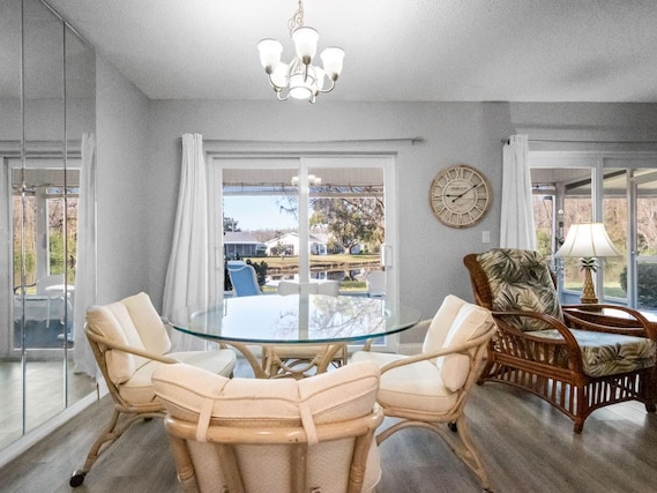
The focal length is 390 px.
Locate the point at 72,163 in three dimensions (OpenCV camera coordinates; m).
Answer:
(-1.59, -0.52, 2.43)

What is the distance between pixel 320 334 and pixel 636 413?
218 cm

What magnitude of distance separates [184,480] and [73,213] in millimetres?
2138

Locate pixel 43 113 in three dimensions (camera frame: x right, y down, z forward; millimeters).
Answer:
(-1599, -745, 2193)

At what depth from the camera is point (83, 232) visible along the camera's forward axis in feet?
8.32

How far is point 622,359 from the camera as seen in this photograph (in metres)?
2.28

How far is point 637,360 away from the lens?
2318mm

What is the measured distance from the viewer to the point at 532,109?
385 centimetres

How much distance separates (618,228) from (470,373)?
136 inches

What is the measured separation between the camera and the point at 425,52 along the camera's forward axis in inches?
112

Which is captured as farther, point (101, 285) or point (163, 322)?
point (101, 285)

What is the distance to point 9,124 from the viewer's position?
196 centimetres

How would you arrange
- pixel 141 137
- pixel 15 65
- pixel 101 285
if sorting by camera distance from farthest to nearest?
pixel 141 137, pixel 101 285, pixel 15 65

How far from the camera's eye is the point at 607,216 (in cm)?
404

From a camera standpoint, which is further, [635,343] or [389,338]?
[389,338]

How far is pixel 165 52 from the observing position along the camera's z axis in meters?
2.81

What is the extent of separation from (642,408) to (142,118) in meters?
4.38

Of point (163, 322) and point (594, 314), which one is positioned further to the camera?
point (594, 314)

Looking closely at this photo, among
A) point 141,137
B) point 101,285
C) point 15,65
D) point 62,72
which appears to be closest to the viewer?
point 15,65

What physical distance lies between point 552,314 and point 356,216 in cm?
188

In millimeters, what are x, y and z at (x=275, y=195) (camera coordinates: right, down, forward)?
(-523, -500, 3869)

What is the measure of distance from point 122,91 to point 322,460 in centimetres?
331

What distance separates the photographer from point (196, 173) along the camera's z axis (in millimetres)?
3602
